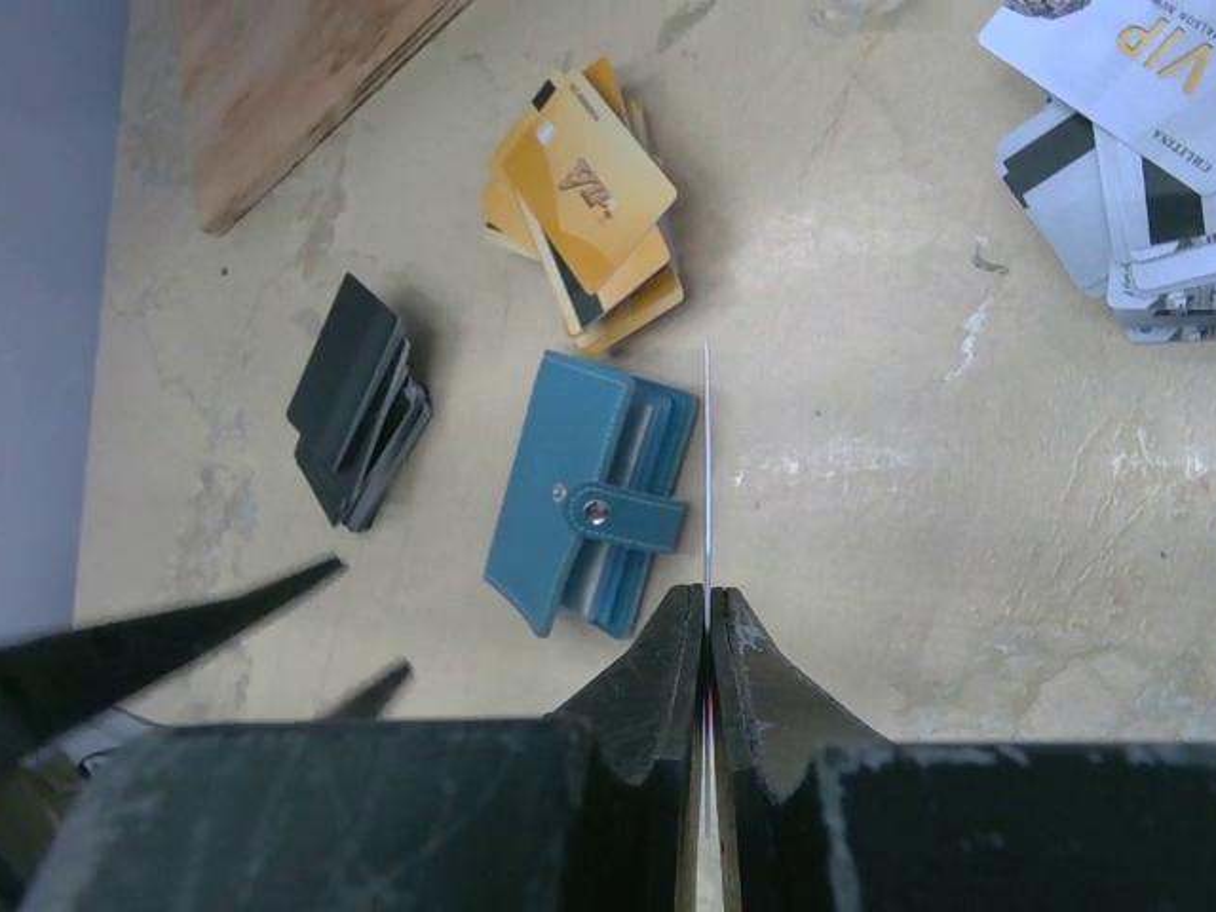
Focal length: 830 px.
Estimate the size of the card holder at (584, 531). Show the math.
Physical size ≈ 9.8 cm
Edges: (567, 607), (630, 374)
Size in the image = sqrt((630 - 567)^2 + (607 - 374)^2) = 241 px
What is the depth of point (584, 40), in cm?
37.5
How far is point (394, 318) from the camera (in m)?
0.39
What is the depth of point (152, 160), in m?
0.60
